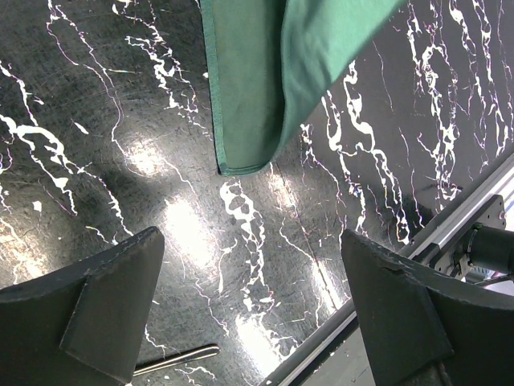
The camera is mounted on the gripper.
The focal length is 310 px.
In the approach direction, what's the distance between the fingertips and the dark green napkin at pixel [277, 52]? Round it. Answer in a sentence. The axial distance from the jaws to the dark green napkin at pixel [277, 52] is 20 centimetres.
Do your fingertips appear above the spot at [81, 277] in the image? Yes.
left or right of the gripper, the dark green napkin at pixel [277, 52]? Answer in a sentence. With the gripper as reference, the dark green napkin at pixel [277, 52] sits to the right.
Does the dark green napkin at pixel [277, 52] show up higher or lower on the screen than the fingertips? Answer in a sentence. In the photo, the dark green napkin at pixel [277, 52] appears higher than the fingertips.
